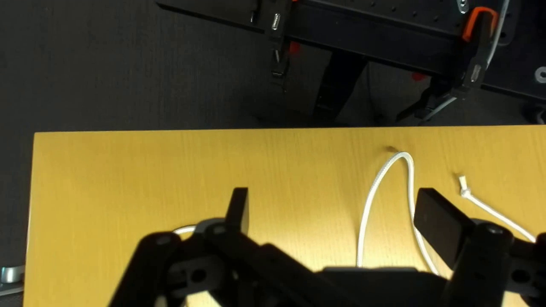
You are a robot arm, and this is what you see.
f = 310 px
<question>Estimate how far from the lens the point at column 280, row 154 is. In metres, please. A rough figure will do.</question>
<answer>0.4</answer>
<question>Estimate how far from the lens the point at column 524, row 56 is. In metres, please. A rough figure will do.</question>
<answer>0.4</answer>
<question>Estimate how far from the lens the point at column 283, row 263 is. In metres, please. A rough figure will do.</question>
<answer>0.1</answer>
<question>Estimate how far from the lens the point at column 176, row 104 is. In metres, please. A rough figure will do.</question>
<answer>1.5</answer>
<question>Estimate how far from the lens the point at column 231, row 36 is. In metres, please. A rough figure will do.</question>
<answer>1.5</answer>
